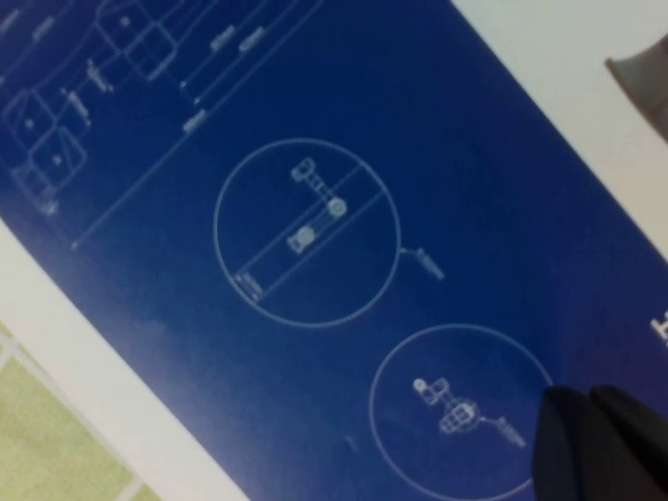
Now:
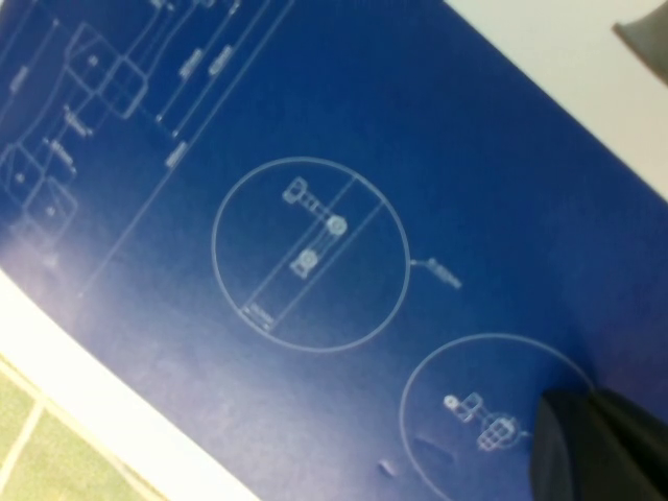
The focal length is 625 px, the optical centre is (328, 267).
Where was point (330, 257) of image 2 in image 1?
[327, 236]
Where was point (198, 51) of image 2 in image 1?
[231, 28]
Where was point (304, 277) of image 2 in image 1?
[299, 252]
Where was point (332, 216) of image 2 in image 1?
[334, 198]
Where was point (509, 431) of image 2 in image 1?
[469, 416]
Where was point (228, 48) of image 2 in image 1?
[260, 29]
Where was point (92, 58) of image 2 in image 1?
[124, 19]
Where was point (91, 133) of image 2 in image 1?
[112, 89]
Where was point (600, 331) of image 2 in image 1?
[562, 331]
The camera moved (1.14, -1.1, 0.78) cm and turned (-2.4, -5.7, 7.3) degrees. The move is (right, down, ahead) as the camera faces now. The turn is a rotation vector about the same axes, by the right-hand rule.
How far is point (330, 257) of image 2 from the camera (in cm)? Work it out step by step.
In image 1: (327, 236)
Lens distortion: small
With the camera's turn undone = (327, 236) rotated by (2.4, 5.7, -7.3) degrees = (384, 206)
Parallax in x = 384 - 330 = 54 px
Pixels from centre = 384 - 328 = 56 px
Depth = (focal length * move right - pixels from centre * move ahead) / parallax = (625 * 1.14 - 56 * 0.78) / 54 = (712.5 - 43.68) / 54 = 668.82 / 54 = 12.4 cm
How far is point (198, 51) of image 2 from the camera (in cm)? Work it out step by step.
In image 1: (231, 28)
Lens distortion: small
With the camera's turn undone = (231, 28) rotated by (2.4, 5.7, -7.3) degrees = (261, 11)
Parallax in x = 261 - 198 = 63 px
Pixels from centre = 261 - 328 = -67 px
Depth = (focal length * move right - pixels from centre * move ahead) / parallax = (625 * 1.14 - (-67) * 0.78) / 63 = (712.5 - (-52.26)) / 63 = 764.76 / 63 = 12.1 cm
